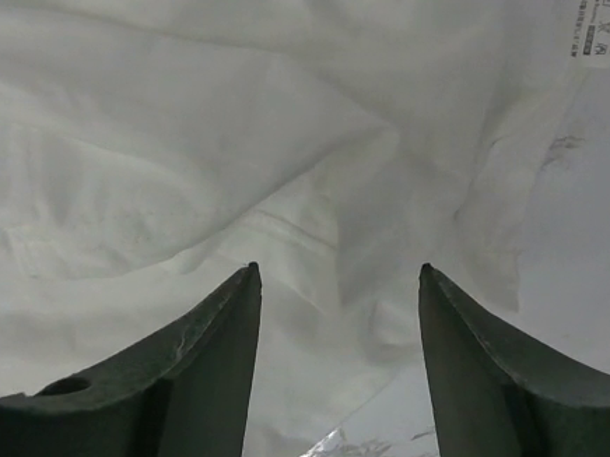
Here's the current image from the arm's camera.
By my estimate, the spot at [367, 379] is 202 mm from the camera.
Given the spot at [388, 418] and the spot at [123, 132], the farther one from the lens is the spot at [388, 418].
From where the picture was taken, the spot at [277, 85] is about 156 mm away.
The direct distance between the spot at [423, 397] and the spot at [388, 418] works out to 17 mm.
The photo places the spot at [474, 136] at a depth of 163 mm.
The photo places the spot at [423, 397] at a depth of 215 mm.
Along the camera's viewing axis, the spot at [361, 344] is 196 mm out.
